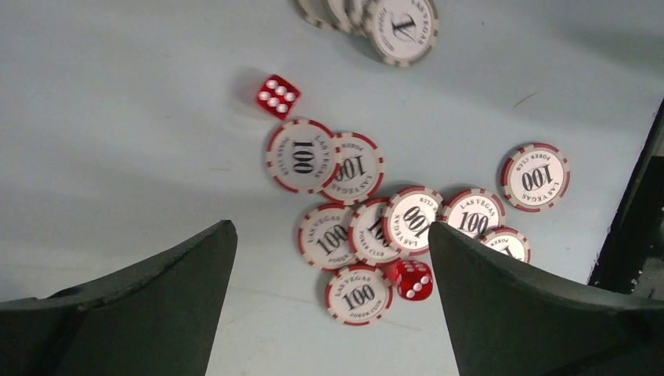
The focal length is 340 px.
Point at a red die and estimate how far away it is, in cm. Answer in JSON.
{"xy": [277, 95], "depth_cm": 16.2}
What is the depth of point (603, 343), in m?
0.053
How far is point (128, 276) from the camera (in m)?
0.086
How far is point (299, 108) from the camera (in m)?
0.178
